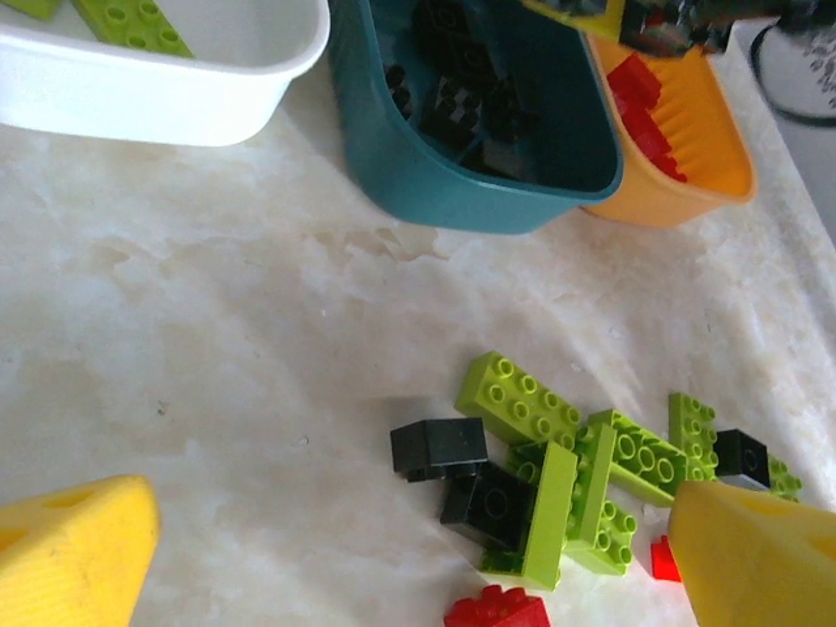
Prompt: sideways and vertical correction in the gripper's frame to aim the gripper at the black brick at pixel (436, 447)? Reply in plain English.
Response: Move 1.0 centimeters right and 7.1 centimeters down.

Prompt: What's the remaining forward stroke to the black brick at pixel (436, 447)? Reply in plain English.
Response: 10.0 centimeters along the approach axis.

